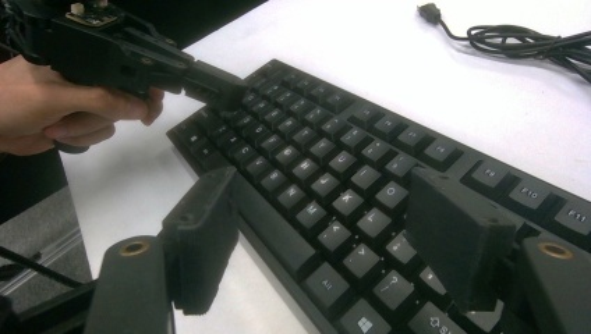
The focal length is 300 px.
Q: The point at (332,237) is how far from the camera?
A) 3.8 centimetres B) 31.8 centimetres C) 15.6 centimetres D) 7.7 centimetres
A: C
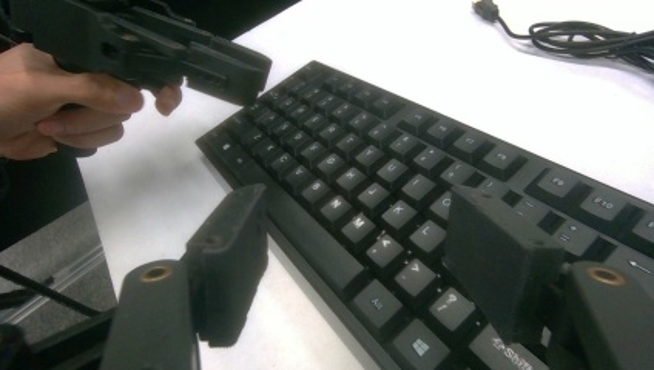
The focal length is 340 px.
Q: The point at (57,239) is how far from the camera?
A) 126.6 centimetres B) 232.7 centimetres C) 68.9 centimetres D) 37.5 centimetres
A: A
